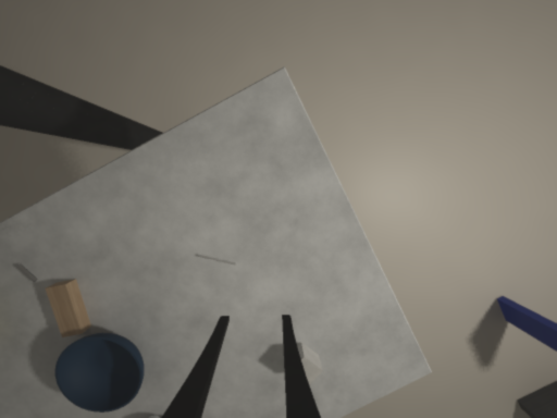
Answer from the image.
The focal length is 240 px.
Question: What distance separates the block @ (310,363) from the camera? Answer in mm.
Answer: 338 mm

Question: What distance separates the bowl @ (100,372) from the camera? Answer in mm.
Answer: 355 mm

Question: What distance separates the surface at (301,229) from the camera? Answer in mm.
Answer: 342 mm

Question: What distance separates the surface at (267,82) from the camera? Answer in mm.
Answer: 313 mm

